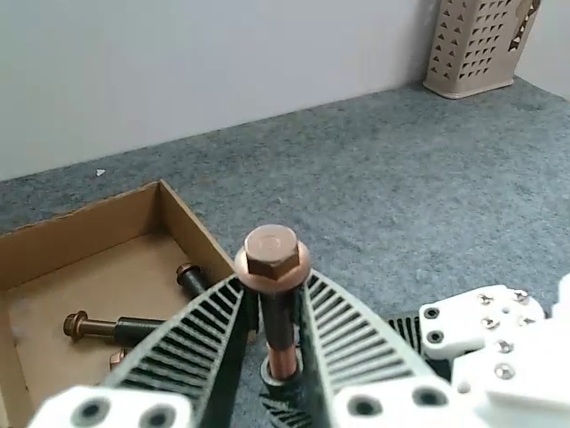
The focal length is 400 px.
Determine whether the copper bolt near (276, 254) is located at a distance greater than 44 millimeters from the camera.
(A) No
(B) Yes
(B) Yes
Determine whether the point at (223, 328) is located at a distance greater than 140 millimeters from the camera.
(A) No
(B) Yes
(A) No
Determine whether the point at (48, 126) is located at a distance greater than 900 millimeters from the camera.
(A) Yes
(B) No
(B) No
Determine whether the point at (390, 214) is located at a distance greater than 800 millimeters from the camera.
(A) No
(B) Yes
(A) No
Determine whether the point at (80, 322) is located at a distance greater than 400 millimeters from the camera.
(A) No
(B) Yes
(A) No
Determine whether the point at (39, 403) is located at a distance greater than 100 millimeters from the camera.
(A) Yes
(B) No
(A) Yes
